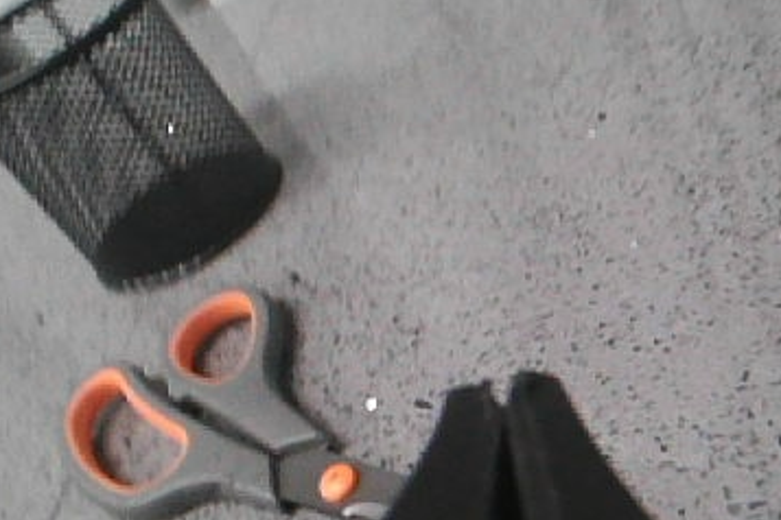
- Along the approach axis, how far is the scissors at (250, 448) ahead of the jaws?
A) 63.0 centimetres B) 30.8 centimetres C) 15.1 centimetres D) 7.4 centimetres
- C) 15.1 centimetres
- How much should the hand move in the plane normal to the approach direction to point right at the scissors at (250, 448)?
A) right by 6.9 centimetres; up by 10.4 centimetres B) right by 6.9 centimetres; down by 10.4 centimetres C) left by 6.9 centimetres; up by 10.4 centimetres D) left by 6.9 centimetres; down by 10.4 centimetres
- D) left by 6.9 centimetres; down by 10.4 centimetres
